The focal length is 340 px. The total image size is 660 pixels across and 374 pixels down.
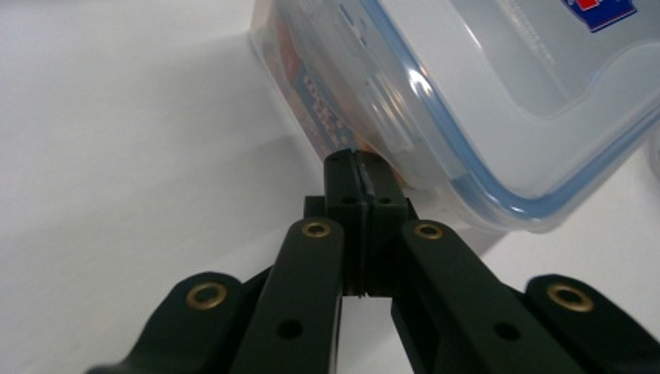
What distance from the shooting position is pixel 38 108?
0.10 meters

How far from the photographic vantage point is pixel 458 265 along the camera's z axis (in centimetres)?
6.6

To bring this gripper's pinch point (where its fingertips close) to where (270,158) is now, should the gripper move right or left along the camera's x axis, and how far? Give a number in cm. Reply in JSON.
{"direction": "left", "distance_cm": 2.8}

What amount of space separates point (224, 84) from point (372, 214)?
0.09 metres

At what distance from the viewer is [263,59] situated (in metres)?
0.14

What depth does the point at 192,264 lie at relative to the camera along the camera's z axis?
10.7 centimetres

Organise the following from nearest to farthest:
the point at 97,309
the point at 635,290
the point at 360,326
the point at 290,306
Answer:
the point at 290,306
the point at 97,309
the point at 360,326
the point at 635,290

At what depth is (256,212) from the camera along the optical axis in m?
0.12

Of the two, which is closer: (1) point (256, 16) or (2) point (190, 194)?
(2) point (190, 194)

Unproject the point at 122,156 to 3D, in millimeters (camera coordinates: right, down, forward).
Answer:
(-68, -10, 110)

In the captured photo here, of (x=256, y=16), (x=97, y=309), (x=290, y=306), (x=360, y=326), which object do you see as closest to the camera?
(x=290, y=306)

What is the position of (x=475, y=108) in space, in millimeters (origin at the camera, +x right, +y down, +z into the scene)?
(79, -43, 184)

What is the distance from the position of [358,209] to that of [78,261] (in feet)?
0.27

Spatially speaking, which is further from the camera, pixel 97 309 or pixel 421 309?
pixel 97 309

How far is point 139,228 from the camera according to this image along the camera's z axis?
0.343 ft

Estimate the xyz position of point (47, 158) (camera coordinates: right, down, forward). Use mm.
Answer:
(-86, -9, 102)

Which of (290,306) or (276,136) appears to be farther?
(276,136)

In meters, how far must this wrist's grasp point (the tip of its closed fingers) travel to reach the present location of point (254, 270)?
0.04

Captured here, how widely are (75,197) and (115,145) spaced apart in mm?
20

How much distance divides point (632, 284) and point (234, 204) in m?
0.21

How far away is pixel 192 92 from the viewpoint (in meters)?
0.13

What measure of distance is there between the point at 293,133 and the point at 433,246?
0.08 meters

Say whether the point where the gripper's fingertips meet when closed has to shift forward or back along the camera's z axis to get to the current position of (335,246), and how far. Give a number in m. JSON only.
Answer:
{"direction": "back", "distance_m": 0.037}

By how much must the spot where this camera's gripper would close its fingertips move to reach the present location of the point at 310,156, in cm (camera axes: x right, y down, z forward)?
(-1.2, -0.7, 2.6)

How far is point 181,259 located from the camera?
106mm

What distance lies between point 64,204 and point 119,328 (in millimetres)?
40

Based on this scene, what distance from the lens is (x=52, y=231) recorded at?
96 mm
